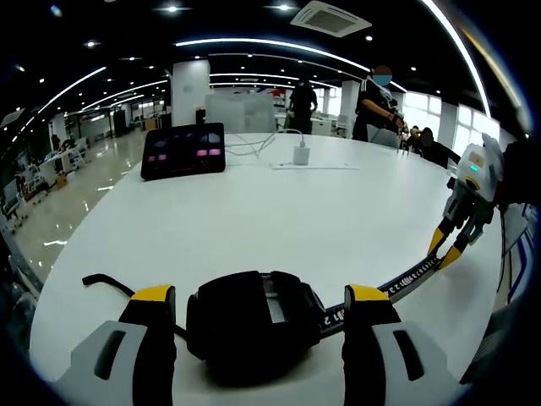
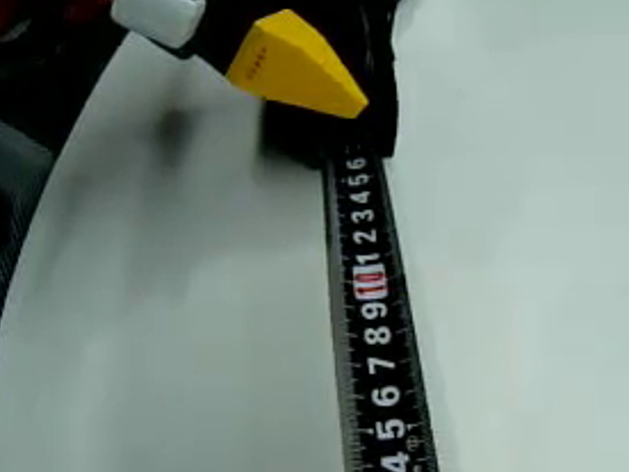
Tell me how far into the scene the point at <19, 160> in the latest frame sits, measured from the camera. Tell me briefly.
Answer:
Approximately 28.3 centimetres.
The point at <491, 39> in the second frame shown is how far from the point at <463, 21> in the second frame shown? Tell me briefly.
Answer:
I get 2.9 centimetres.
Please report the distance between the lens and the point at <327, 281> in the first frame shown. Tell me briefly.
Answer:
The camera is 18.4 centimetres from the point at <327, 281> in the first frame shown.
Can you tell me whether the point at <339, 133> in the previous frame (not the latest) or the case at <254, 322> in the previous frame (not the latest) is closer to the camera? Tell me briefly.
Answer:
Looks like the case at <254, 322> in the previous frame (not the latest).
